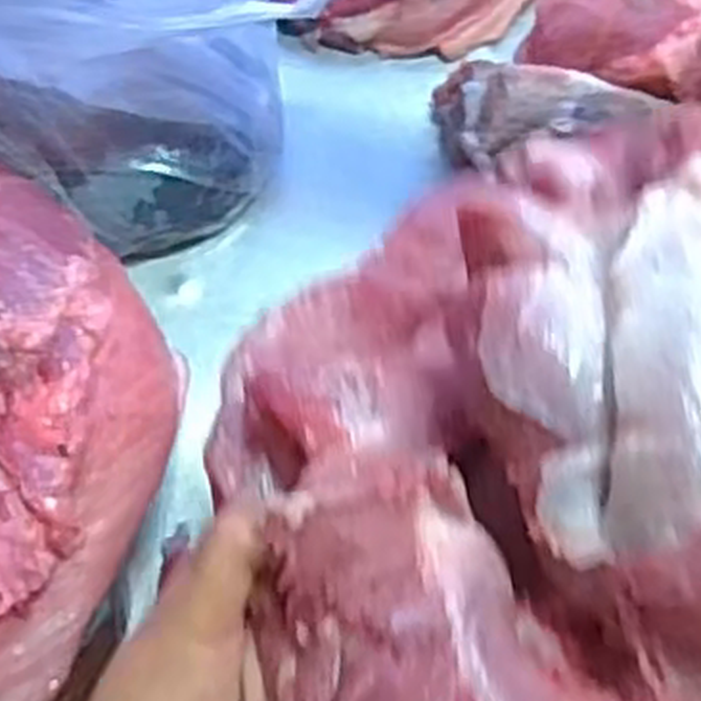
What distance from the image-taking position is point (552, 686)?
34.4 cm

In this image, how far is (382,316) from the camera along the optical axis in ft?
1.412

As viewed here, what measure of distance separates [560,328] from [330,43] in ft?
1.346

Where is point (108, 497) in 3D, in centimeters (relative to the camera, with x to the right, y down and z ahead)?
(-10.4, 6.1, 50.1)

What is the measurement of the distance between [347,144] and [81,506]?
296 mm

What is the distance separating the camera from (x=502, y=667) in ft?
1.120

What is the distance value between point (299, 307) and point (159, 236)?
0.751ft

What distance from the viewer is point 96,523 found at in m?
0.497

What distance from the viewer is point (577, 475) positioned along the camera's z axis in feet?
1.082

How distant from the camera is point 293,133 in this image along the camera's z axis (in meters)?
0.690

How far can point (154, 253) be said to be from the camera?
63.9 centimetres

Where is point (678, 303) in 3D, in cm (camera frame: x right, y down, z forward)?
(8.7, -1.4, 32.1)

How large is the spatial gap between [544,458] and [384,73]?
0.419 meters

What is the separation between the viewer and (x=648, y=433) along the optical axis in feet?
1.034

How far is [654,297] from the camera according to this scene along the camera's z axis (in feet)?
1.062

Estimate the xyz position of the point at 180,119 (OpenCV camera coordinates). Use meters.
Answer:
(-0.091, -0.124, 0.610)
